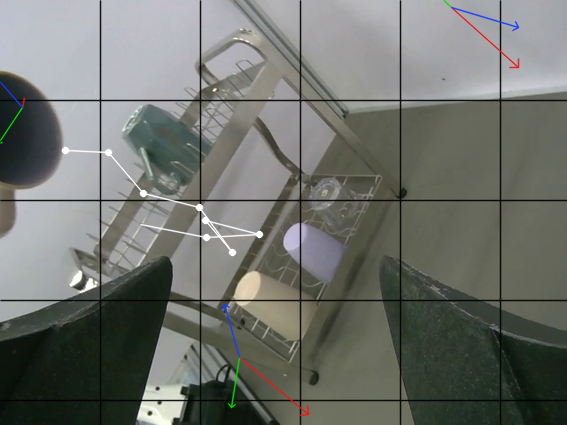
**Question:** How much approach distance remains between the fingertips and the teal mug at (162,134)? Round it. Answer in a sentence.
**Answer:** In the pointing direction, the distance still to close between the jaws and the teal mug at (162,134) is 12 inches.

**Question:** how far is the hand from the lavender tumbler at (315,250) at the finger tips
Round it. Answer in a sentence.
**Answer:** The Euclidean distance from the gripper fingertips to the lavender tumbler at (315,250) is 17 inches.

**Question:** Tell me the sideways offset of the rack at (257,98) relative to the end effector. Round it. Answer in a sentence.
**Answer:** In the left-right direction, the rack at (257,98) is displaced from the claw by 1 inch left.

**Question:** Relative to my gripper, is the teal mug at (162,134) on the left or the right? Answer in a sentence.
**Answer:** To line up with the teal mug at (162,134), the gripper must shift left.

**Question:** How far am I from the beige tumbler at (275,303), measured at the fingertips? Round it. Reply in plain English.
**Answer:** Straight-line range from the fingertips to the beige tumbler at (275,303): 16 inches.

